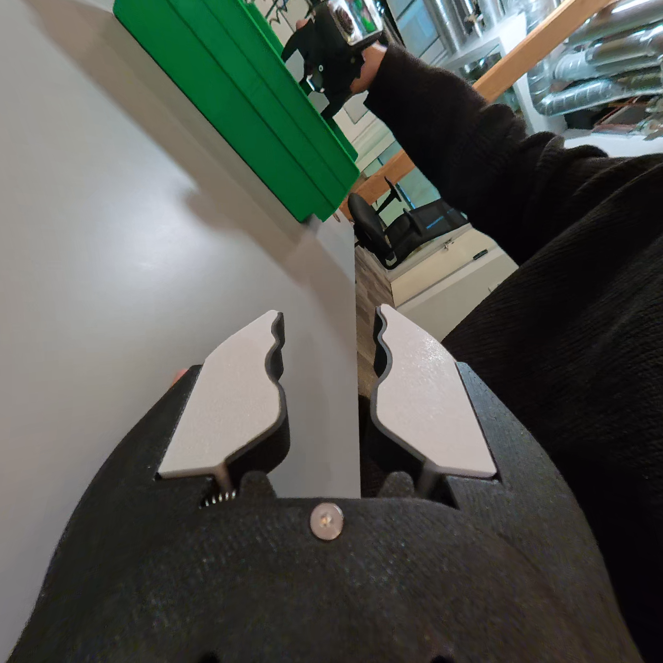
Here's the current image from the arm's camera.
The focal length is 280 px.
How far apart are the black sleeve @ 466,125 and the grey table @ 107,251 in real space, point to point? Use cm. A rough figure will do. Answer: 44 centimeters or so.
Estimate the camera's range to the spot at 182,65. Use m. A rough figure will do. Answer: About 0.29 meters.
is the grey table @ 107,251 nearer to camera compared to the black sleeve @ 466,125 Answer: yep
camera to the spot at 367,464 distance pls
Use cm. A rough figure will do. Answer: I'd say 25 centimeters.
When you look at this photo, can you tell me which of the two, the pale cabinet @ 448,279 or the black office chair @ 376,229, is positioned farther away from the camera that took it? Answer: The farther one is the pale cabinet.
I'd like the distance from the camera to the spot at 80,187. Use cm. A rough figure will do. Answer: The camera is 15 centimeters from the spot at 80,187.
